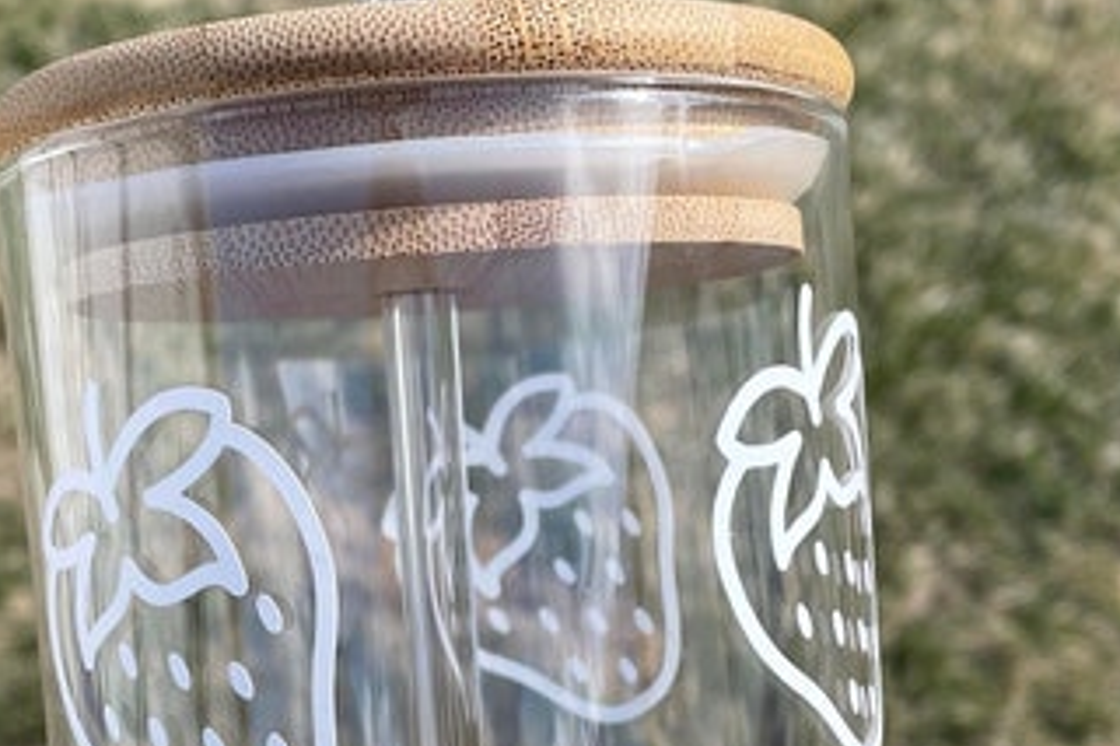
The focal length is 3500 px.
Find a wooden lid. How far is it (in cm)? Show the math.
Pixel: (414, 57)
Edges: (1, 99), (820, 29)
Size in the image = √((820 − 1)² + (99 − 29)²) = 822 px
True size ≈ 7.6 cm
Distance from the camera = focal length × true size / size in the image = 3500 × 7.6 / 822 = 32.4 cm
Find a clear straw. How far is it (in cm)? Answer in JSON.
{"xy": [418, 509], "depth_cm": 36.0}
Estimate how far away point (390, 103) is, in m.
0.324
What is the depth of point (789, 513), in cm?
36.4
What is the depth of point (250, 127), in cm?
32.6
